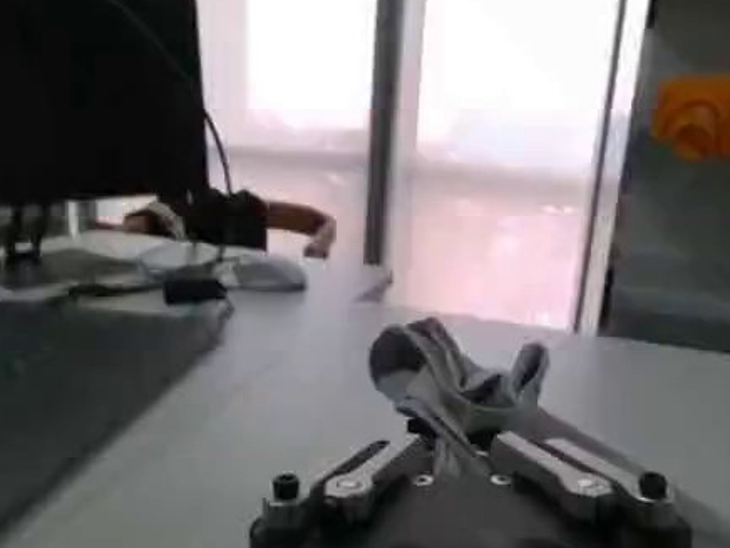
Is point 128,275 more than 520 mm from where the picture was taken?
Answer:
yes
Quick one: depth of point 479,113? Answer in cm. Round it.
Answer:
170 cm
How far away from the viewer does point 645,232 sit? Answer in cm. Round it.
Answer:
139 cm
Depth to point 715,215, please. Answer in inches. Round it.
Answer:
52 in
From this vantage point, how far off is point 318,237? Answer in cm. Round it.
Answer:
150 cm
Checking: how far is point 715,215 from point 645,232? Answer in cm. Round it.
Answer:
17 cm
